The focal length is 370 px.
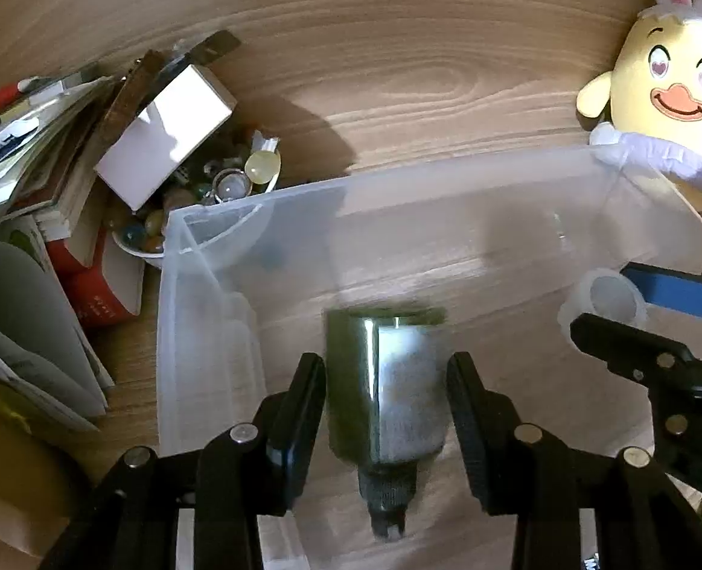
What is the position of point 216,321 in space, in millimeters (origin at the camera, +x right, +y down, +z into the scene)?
(-60, 17, 157)

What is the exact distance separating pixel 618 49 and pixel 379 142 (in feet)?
0.85

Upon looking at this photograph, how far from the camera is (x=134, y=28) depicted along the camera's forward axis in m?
0.15

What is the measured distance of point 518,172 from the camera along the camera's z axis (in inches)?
6.57

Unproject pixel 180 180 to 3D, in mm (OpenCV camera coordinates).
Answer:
(-92, -55, 178)

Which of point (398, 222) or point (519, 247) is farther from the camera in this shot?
point (519, 247)

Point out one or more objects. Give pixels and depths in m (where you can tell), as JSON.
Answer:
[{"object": "yellow bunny-eared plush", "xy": [682, 122], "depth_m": 0.166}, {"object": "dark green bottle", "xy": [385, 393], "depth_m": 0.097}, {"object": "clear plastic bin", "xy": [448, 176]}, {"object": "white box", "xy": [164, 146], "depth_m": 0.154}]

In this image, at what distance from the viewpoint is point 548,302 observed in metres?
0.20

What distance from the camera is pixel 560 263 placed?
21.1cm

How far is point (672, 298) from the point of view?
120 millimetres

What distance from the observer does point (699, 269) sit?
0.14 metres

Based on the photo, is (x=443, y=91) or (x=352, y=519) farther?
(x=443, y=91)

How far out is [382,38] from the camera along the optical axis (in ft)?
0.68

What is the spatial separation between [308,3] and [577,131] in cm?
28.9

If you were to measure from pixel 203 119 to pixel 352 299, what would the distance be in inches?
4.85

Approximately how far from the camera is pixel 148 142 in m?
0.15

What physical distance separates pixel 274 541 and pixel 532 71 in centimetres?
35.9

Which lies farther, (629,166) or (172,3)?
(629,166)
